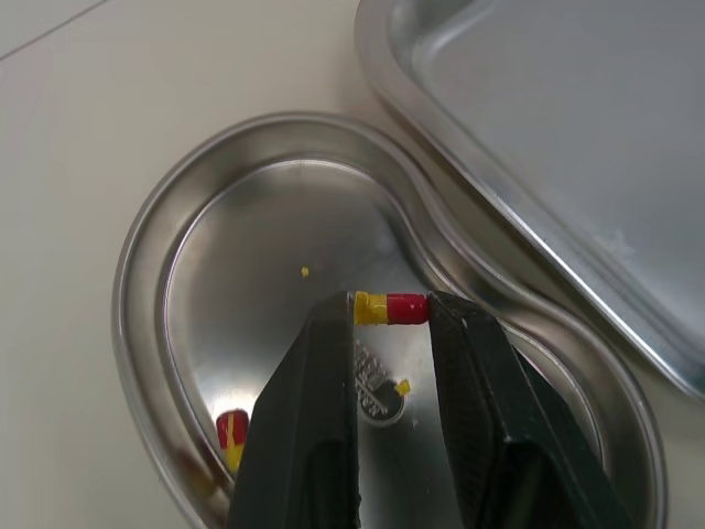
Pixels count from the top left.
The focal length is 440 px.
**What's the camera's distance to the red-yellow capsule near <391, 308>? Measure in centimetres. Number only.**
10

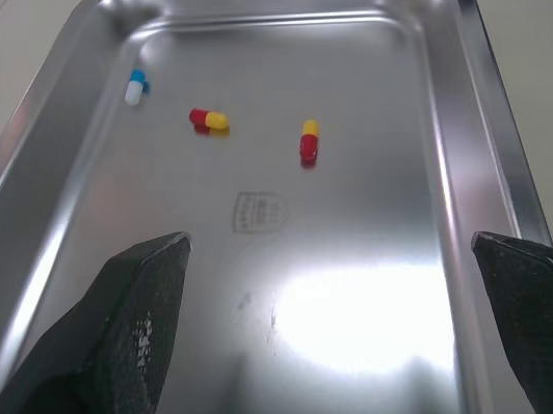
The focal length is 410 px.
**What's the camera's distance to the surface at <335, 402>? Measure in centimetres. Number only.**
13

